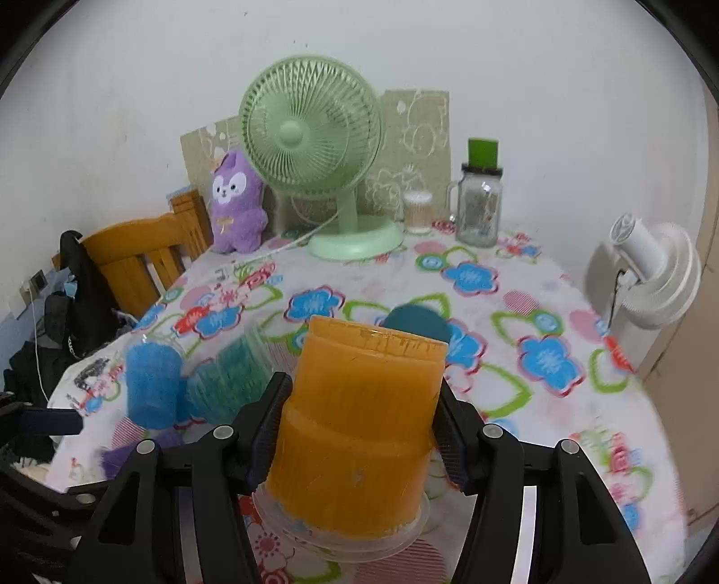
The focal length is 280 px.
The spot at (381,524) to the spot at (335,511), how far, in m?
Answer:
0.018 metres.
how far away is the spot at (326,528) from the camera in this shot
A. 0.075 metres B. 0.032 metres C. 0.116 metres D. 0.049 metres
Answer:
A
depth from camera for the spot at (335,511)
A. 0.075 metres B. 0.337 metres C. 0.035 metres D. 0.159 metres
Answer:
A
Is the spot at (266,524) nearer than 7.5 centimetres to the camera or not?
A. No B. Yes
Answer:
A
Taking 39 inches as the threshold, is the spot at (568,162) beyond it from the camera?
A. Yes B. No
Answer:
B
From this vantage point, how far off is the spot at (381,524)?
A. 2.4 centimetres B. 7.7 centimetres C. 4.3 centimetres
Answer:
B
